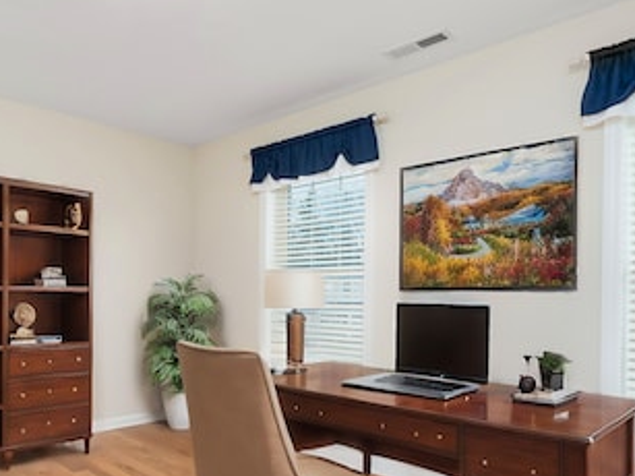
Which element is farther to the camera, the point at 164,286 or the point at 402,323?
the point at 164,286

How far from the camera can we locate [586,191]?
9.70 feet

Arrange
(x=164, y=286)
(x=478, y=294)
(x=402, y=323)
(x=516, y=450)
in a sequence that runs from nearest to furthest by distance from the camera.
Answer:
(x=516, y=450)
(x=402, y=323)
(x=478, y=294)
(x=164, y=286)

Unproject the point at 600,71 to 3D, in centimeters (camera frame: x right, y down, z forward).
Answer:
(134, -79, 294)

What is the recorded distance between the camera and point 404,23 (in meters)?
3.03

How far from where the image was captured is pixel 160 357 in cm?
423

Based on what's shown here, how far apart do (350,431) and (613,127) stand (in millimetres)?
1986

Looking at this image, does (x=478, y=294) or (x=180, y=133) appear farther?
(x=180, y=133)

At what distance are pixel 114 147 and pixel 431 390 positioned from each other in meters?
3.45

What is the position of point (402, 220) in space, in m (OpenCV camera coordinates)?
(0.51, -0.10, 3.56)

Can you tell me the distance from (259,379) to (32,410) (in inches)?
99.3

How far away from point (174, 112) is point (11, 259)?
173 cm

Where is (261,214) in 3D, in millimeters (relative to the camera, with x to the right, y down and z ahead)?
(-522, -189, 4440)

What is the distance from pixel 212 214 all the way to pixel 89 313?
1642mm

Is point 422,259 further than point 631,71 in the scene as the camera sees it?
Yes

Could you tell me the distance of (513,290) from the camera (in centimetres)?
311

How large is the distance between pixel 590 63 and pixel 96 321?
3.76 metres

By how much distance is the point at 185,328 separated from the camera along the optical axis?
434 cm

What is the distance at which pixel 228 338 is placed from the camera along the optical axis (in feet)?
15.1

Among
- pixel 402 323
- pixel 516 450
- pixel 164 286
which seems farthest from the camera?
pixel 164 286

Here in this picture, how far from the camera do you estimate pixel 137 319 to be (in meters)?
4.44

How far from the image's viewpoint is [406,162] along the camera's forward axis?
3603 millimetres

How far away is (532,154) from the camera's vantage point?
3124 mm
